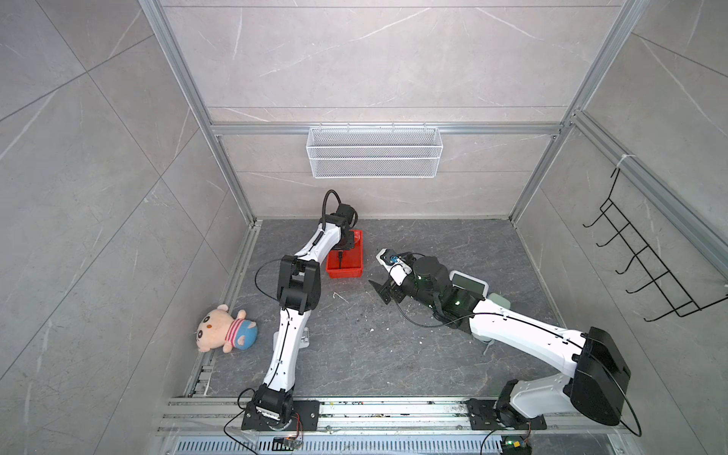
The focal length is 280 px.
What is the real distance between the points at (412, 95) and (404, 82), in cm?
5.0
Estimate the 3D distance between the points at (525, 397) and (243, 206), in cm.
116.2
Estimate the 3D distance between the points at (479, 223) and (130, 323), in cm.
123.4
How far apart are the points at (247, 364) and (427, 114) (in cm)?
97.9
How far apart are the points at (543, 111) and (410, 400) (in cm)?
100.8
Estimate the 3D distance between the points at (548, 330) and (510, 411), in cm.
30.7
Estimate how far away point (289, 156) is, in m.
1.03
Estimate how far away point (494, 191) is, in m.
1.17
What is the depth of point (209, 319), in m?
0.84
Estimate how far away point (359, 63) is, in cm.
80.0
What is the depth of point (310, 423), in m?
0.74
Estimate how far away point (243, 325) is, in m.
0.85
